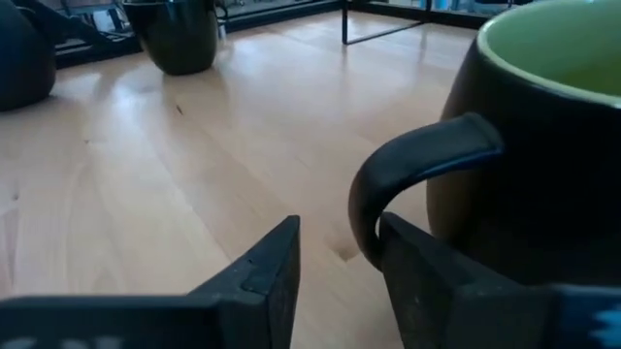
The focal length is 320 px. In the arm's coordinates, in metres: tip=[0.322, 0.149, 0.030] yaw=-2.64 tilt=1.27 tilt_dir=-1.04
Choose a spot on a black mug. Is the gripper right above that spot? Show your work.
Black mug: pixel (522, 140)
Where the gripper would land: (347, 306)
Gap right in the image ~ 0.042 m
Gap up in the image ~ -0.014 m (measured in the arm's xy plane; from this camera angle, the point appears above the landing spot)
Image right, in the arm's axes = (cos(yaw), sin(yaw)) = (cos(-2.64), sin(-2.64)) = (-0.877, -0.481)
Image up, in the arm's axes = (-sin(yaw), cos(yaw)) = (0.481, -0.877)
Move = gap right * image right + gap up * image up = 0.042 * (-0.877, -0.481) + (-0.014) * (0.481, -0.877) = (-0.044, -0.008) m
Goal = tip + move = (0.322, 0.149) + (-0.044, -0.008) = (0.278, 0.141) m
Length of the move = sqrt((-0.044)**2 + (-0.008)**2) = 0.045 m
Lined up (within 0.02 m)? 0.045 >= 0.02, so no
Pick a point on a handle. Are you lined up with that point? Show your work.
Handle: pixel (456, 143)
Where the gripper would land: (347, 306)
Gap right in the image ~ 0.030 m
Gap up in the image ~ -0.010 m (measured in the arm's xy plane; from this camera angle, the point appears above the landing spot)
Image right, in the arm's axes = (cos(yaw), sin(yaw)) = (cos(-2.64), sin(-2.64)) = (-0.877, -0.481)
Image up, in the arm's axes = (-sin(yaw), cos(yaw)) = (0.481, -0.877)
Move = gap right * image right + gap up * image up = 0.030 * (-0.877, -0.481) + (-0.010) * (0.481, -0.877) = (-0.031, -0.006) m
Goal = tip + move = (0.322, 0.149) + (-0.031, -0.006) = (0.291, 0.143) m
Length of the move = sqrt((-0.031)**2 + (-0.006)**2) = 0.032 m
Lined up (within 0.02 m)? 0.032 >= 0.02, so no
